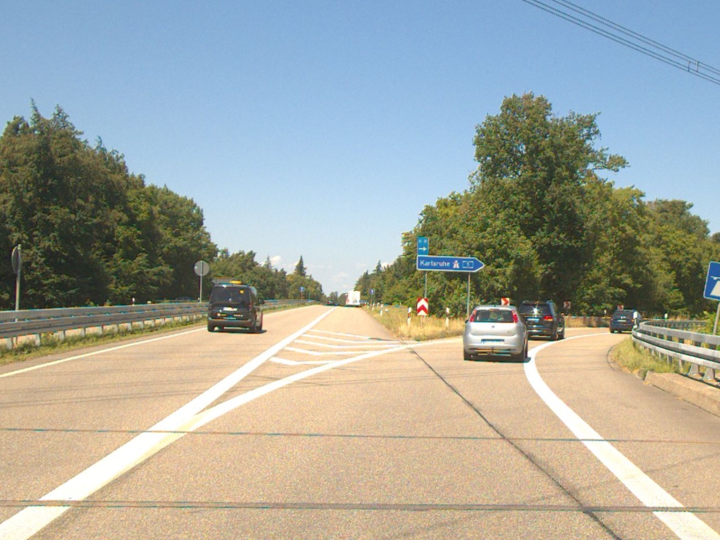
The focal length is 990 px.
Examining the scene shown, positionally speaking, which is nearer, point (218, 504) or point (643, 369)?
point (218, 504)

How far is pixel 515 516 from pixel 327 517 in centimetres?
137

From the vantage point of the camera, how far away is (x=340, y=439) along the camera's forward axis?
10.9 m

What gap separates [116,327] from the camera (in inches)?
1291

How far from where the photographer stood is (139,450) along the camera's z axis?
9.89 metres

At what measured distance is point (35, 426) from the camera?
1161 cm

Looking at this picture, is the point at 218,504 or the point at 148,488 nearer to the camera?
the point at 218,504

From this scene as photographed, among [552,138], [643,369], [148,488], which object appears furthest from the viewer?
[552,138]

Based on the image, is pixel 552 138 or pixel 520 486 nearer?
pixel 520 486

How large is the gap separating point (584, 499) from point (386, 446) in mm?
3017

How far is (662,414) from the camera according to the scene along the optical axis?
45.7 feet

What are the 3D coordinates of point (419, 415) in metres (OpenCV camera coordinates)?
(0.81, 1.87, 13.23)

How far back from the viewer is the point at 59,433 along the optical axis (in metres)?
11.0

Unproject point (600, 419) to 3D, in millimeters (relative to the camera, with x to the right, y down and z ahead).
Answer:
(3239, 1933, 13076)

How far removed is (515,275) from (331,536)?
201 ft

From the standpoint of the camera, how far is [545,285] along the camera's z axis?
78.7 m

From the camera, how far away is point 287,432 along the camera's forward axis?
1126 centimetres

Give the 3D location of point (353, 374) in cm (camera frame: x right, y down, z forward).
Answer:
(-12, 202, 1995)

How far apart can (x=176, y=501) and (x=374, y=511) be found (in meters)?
1.51

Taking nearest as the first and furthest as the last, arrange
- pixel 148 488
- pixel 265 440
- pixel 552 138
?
pixel 148 488, pixel 265 440, pixel 552 138

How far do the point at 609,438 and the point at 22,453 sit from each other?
6.28 meters

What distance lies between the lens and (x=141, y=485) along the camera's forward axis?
805cm

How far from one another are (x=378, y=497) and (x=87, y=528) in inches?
86.1
